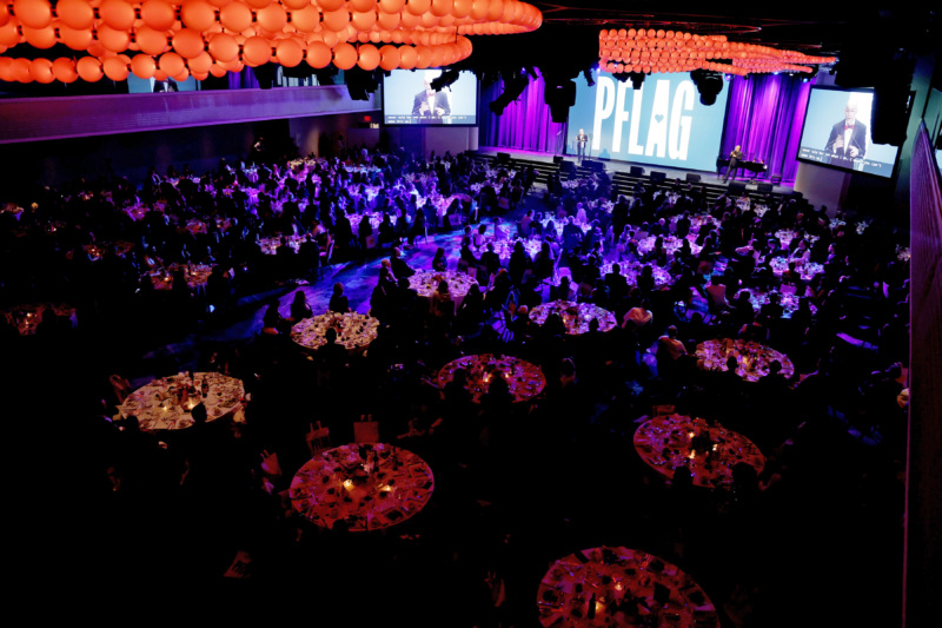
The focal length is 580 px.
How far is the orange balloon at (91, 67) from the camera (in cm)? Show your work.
Edges: (76, 69), (102, 70)
True size: about 14.6 cm
Size in pixels = sqrt((102 - 76)^2 + (70 - 69)^2) = 26 px
Distance = focal length * true size / size in pixels = 580 * 14.6 / 26 = 325.7 cm
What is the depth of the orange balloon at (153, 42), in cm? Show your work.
Edges: (135, 40), (168, 40)
True size: about 13.8 cm
Size in pixels = 168 - 135 = 33 px
Distance = focal length * true size / size in pixels = 580 * 13.8 / 33 = 242.5 cm
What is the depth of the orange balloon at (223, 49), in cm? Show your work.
Edges: (208, 47), (238, 47)
True size: about 13.3 cm
Size in pixels = 238 - 208 = 30 px
Distance = focal length * true size / size in pixels = 580 * 13.3 / 30 = 257.1 cm
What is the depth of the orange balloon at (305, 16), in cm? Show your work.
Edges: (291, 18), (320, 18)
True size: about 12.0 cm
Size in pixels = 320 - 291 = 29 px
Distance = focal length * true size / size in pixels = 580 * 12.0 / 29 = 240.0 cm
